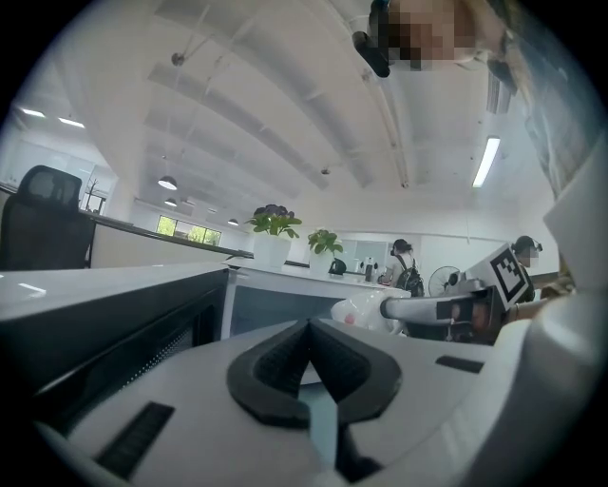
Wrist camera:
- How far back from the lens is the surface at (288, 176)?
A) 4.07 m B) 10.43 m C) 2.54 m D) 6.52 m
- A
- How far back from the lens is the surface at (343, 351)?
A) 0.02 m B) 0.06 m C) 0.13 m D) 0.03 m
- B
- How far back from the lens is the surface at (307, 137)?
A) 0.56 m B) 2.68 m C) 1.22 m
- B
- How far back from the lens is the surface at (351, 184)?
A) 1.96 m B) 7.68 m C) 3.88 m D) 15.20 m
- C
